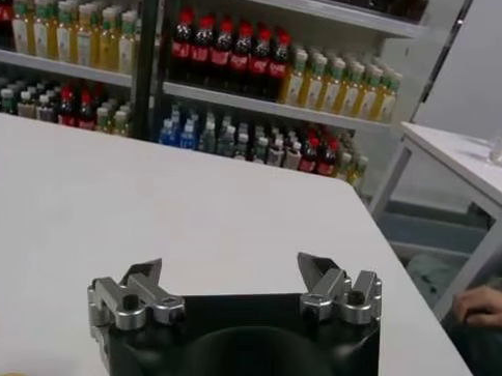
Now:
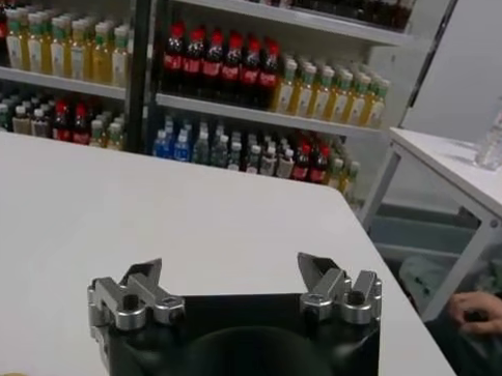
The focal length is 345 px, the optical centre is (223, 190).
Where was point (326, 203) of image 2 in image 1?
[337, 198]
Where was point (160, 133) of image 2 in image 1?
[166, 122]
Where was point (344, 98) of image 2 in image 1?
[355, 91]
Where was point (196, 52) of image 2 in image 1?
[205, 40]
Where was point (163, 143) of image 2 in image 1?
[169, 133]
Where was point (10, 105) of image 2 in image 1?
[16, 90]
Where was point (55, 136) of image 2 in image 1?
[60, 122]
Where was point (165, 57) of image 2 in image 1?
[173, 44]
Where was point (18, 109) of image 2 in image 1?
[23, 94]
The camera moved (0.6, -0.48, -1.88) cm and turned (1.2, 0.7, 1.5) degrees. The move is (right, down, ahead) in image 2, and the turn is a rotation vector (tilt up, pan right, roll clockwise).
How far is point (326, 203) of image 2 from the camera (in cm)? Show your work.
Match in image 1: (337, 198)
Lens distortion: small
Without the rotation = (337, 198) rotated by (-1.2, -0.7, -1.5) degrees = (333, 202)
Shift in x = 333 - 326 = 7 px, too small to triangulate
Estimated depth ~ 60.0 cm
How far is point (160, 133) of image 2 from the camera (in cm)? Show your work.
Match in image 1: (166, 122)
Lens distortion: small
Without the rotation = (166, 122) rotated by (-1.2, -0.7, -1.5) degrees = (160, 131)
Shift in y = 131 - 133 = -2 px, too small to triangulate
Estimated depth ~ 135.7 cm
